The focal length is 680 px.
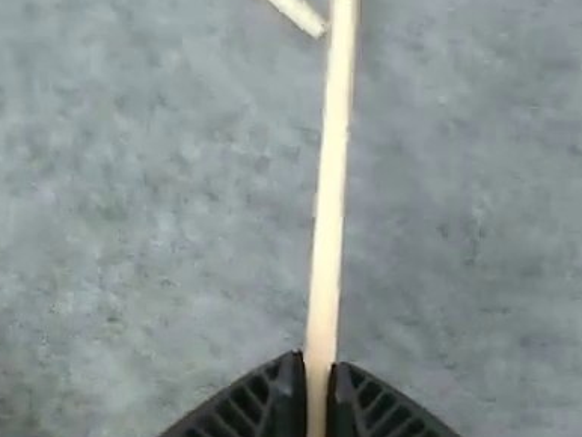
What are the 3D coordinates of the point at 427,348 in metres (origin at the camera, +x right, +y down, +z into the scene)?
(0.039, 0.037, 0.190)

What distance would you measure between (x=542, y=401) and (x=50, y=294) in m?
0.139

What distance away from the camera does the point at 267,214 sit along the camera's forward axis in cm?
18.9

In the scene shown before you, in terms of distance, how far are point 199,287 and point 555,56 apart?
0.429ft

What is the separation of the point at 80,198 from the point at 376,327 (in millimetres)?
85

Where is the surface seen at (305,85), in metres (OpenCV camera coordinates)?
(0.004, -0.038, 0.197)

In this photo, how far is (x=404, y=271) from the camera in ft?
0.632

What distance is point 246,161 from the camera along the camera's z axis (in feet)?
0.626

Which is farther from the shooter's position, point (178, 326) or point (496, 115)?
point (496, 115)

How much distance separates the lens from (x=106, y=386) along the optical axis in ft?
0.572

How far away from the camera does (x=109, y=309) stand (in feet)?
0.585

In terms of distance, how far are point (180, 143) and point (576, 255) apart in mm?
122

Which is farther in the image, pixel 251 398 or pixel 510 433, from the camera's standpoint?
pixel 510 433

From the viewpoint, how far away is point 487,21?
0.692ft

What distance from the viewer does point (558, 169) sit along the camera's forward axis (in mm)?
207

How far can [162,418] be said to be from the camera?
17.6cm

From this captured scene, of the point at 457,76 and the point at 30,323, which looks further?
the point at 457,76
